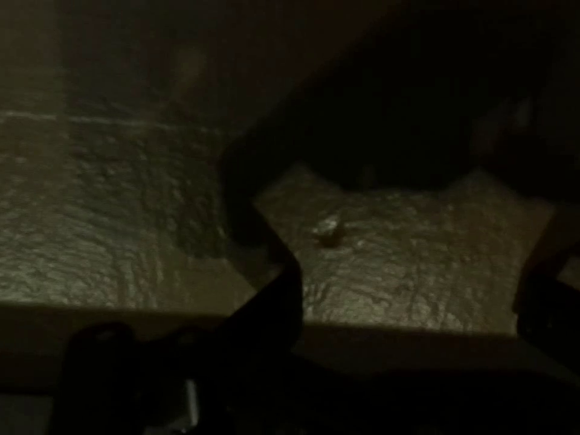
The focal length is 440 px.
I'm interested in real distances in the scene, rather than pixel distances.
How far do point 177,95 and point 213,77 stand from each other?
1.0cm

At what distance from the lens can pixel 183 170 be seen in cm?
12.1

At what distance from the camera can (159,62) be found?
0.109 meters

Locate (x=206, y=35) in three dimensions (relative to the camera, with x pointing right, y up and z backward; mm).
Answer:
(-19, 43, -106)

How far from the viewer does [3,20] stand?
106mm

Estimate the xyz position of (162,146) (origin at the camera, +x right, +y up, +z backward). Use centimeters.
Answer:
(-3.3, 1.9, -11.8)

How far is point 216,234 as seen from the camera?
0.425 feet

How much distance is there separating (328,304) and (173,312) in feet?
0.161

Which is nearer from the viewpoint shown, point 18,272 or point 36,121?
point 36,121

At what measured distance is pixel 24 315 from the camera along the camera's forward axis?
0.145 m

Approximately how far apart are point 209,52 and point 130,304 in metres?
0.081

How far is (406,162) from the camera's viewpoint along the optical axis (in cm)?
11.7

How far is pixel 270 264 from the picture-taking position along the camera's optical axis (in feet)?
0.439

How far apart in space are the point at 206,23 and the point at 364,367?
11.6 cm

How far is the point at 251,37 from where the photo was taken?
4.14 inches

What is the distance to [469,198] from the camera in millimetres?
121

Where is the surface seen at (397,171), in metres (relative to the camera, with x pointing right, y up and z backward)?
(0.029, 0.013, -0.119)

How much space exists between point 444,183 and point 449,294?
3.8cm

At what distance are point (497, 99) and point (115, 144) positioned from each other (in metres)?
0.098

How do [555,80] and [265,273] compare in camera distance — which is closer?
[555,80]
